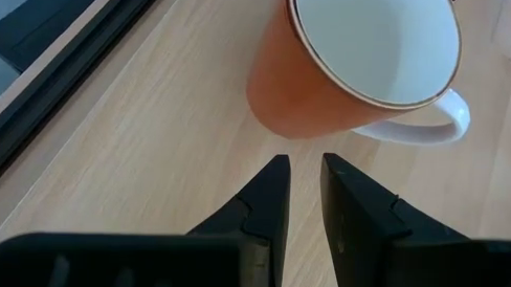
A helper must lay a rope straight from the camera to one object. Which requires the longest rope, the white handle @ (389, 131) or the mug @ (356, 63)?
=> The white handle
Which would a tape measure from the camera show a smaller reading for, the mug @ (356, 63) or the white handle @ (389, 131)?
=> The mug
After the wrist spins the camera 360 degrees about its viewing axis, where does the mug @ (356, 63) appear, right or left?
=> Right
Is the mug @ (356, 63)'s pixel x-coordinate greater than half the image width?
=> Yes
